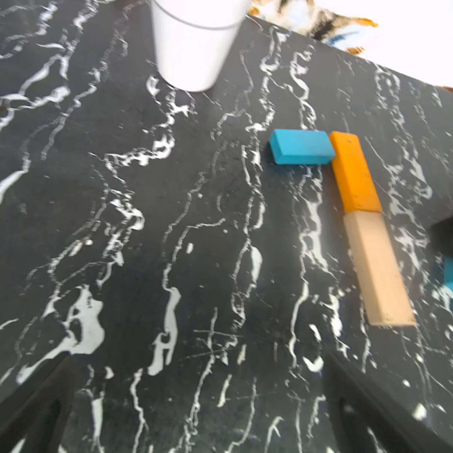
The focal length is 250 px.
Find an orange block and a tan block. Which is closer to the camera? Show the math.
Orange block: at (359, 197), depth ~ 23.7 cm
Tan block: at (387, 305), depth ~ 19.4 cm
Compare the depths: 19.4 < 23.7
Closer to the camera: tan block
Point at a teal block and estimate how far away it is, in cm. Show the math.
Location: (296, 147)
Edge pixels: (270, 147), (332, 147)
Apparent span = 332 - 270 = 62 px
Physical span ~ 6.4 cm
Distance from the camera = focal length * physical span / apparent span = 250 * 6.4 / 62 = 25.8 cm
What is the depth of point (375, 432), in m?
0.072
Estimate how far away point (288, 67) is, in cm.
32.4
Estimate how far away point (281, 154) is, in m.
0.242
